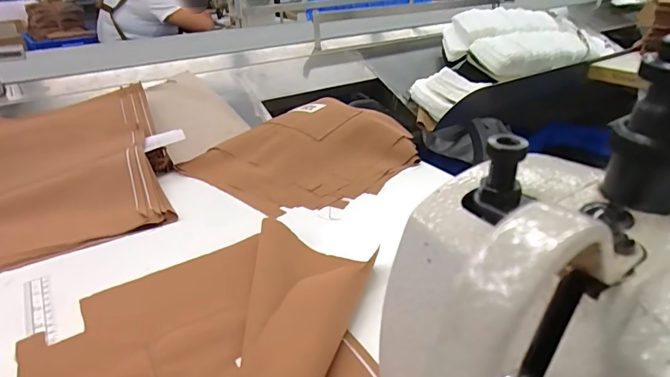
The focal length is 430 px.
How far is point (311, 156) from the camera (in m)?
0.617
